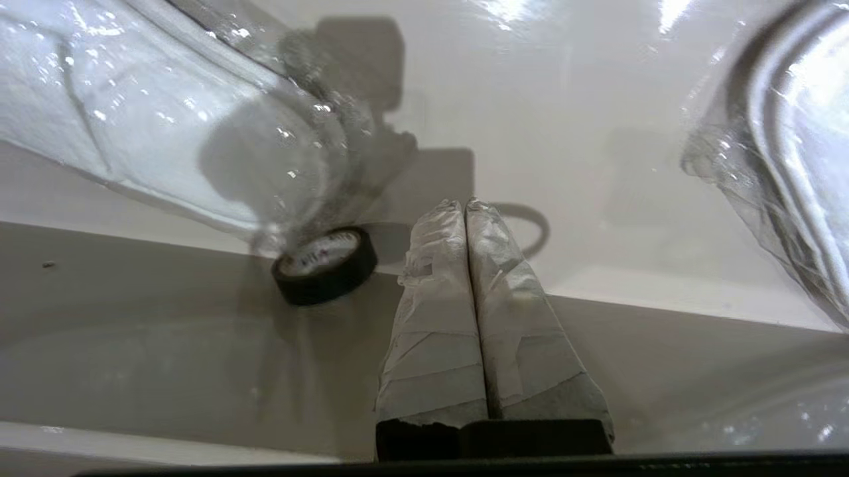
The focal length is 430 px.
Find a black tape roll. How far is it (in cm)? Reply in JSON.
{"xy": [316, 273], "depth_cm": 23.2}
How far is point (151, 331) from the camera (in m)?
0.227
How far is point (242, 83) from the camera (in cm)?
19.5
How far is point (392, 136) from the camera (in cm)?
23.4
